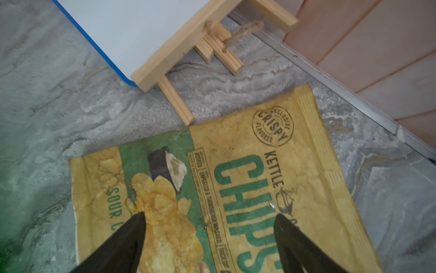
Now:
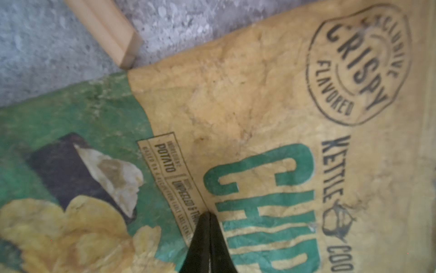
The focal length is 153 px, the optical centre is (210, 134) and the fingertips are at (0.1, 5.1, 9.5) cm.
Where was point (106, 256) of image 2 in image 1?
[165, 208]
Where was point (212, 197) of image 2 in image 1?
[218, 185]
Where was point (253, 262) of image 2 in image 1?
[242, 233]
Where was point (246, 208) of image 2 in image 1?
[236, 194]
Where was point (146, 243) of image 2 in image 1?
[183, 207]
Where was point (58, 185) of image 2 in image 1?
[153, 169]
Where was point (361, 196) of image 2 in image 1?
[293, 186]
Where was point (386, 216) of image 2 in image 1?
[310, 199]
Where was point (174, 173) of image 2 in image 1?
[201, 167]
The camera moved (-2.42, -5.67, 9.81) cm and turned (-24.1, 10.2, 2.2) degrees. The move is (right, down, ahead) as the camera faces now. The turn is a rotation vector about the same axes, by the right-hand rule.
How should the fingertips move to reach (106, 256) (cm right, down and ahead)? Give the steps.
Same point in image 1: (165, 208)
Lens distortion: small
With the camera's turn undone = (165, 208) rotated by (24.1, -10.2, -2.2) degrees = (141, 143)
Parallax in y = 143 - 256 = -113 px
Pixels from centre = 143 - 134 = 9 px
Depth = (focal length * move down - pixels from centre * move ahead) / parallax = (153 * (-5.67) - 9 * 9.81) / (-113) = (-867.51 - 88.29) / (-113) = -955.8 / (-113) = 8.5 cm
Right of the camera ~ -5.8 cm
Down from the camera ~ 6.3 cm
Offset = (right, down, depth) - fingertips = (-5.8, 6.3, 8.5) - (0.1, 5.1, 9.5) = (-5.9, 1.2, -1.0) cm
Is that point where the fingertips would close? no
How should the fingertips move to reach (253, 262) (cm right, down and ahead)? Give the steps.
Same point in image 1: (242, 233)
Lens distortion: small
With the camera's turn undone = (242, 233) rotated by (24.1, -10.2, -2.2) degrees = (213, 156)
Parallax in y = 156 - 262 = -106 px
Pixels from centre = 156 - 134 = 22 px
Depth = (focal length * move down - pixels from centre * move ahead) / parallax = (153 * (-5.67) - 22 * 9.81) / (-106) = (-867.51 - 215.82) / (-106) = -1083.33 / (-106) = 10.2 cm
Right of the camera ~ 2.9 cm
Down from the camera ~ 7.9 cm
Offset = (right, down, depth) - fingertips = (2.9, 7.9, 10.2) - (0.1, 5.1, 9.5) = (2.8, 2.8, 0.7) cm
Is that point where the fingertips would close? no
